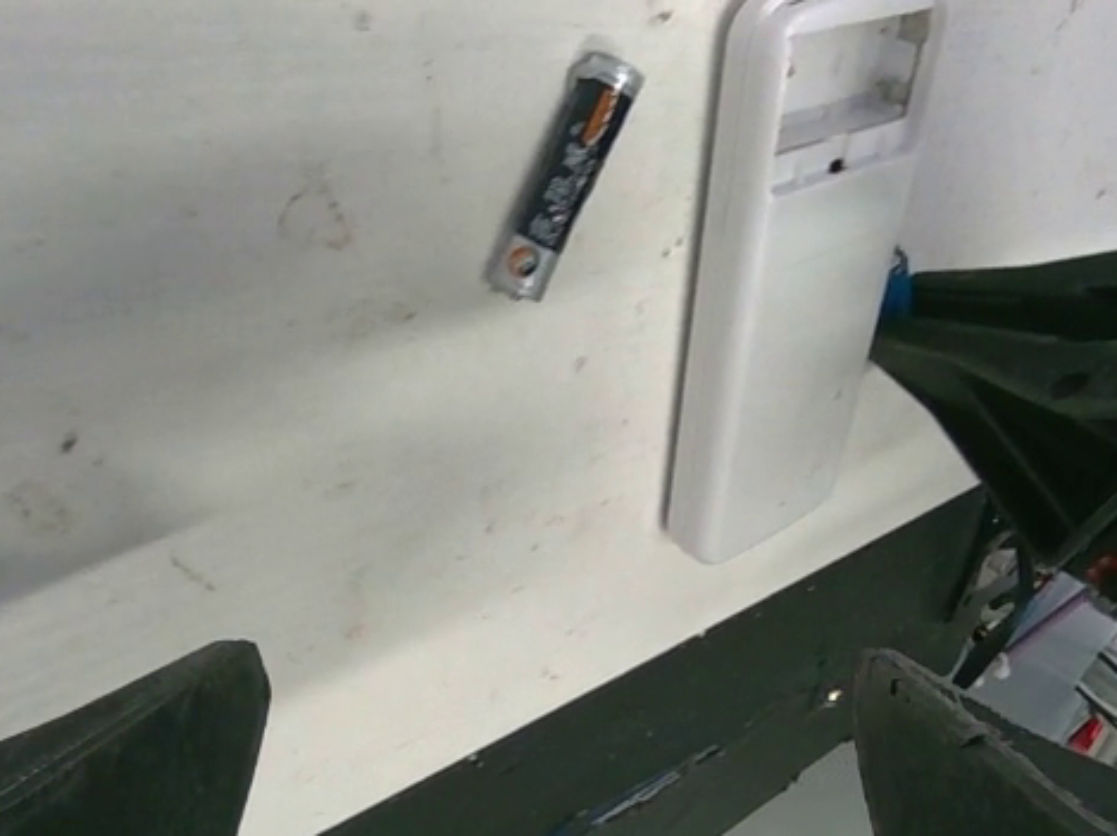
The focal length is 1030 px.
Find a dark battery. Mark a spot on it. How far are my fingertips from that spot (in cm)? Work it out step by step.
Where the fingertips would meet: pixel (556, 664), depth ~ 14.9 cm
Dark battery: pixel (601, 91), depth ~ 17.0 cm
Ahead = object depth - fingertip depth = 17.0 - 14.9 = 2.1 cm
Right of the fingertips ~ 0.7 cm
Down from the fingertips ~ -9.2 cm
Straight-line distance = sqrt(ahead**2 + right**2 + down**2) = sqrt(2.1**2 + 0.7**2 + (-9.2)**2) = 9.5 cm
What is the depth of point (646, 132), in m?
0.191
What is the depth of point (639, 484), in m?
0.251
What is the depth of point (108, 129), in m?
0.129
